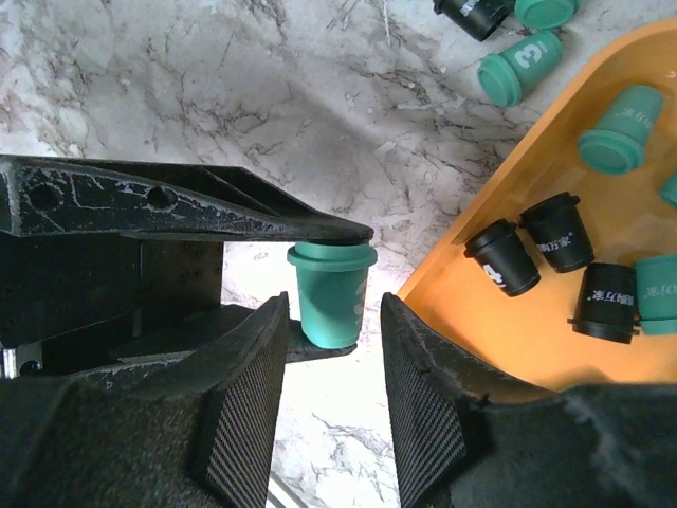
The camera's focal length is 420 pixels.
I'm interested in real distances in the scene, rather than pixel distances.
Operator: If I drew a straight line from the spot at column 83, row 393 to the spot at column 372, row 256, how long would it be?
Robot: 13.4 centimeters
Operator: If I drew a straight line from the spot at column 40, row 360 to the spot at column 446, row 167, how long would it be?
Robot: 25.3 centimeters
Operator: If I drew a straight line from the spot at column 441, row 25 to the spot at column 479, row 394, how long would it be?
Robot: 29.5 centimeters
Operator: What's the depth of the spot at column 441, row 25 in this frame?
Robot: 29.0 centimeters
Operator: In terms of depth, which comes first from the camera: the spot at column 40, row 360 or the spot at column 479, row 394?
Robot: the spot at column 479, row 394
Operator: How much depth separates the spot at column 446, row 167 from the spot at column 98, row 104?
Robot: 10.0 centimeters
